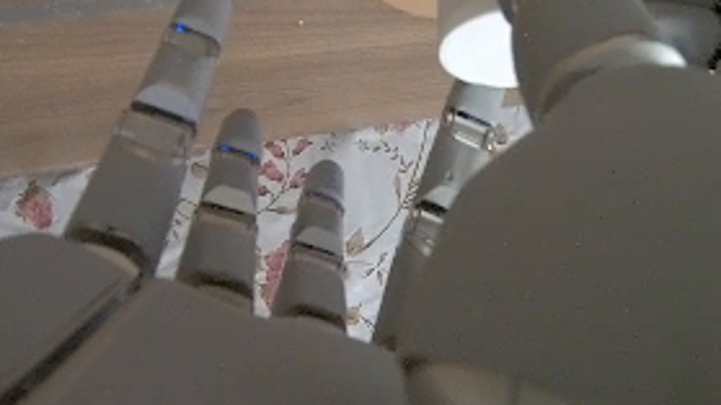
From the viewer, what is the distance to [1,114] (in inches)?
18.69

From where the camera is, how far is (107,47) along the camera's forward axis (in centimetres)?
42.1

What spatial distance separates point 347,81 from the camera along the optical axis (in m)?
0.540

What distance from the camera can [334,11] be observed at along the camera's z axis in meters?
0.435

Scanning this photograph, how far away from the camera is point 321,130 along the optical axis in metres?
0.637

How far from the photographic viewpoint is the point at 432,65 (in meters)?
0.550
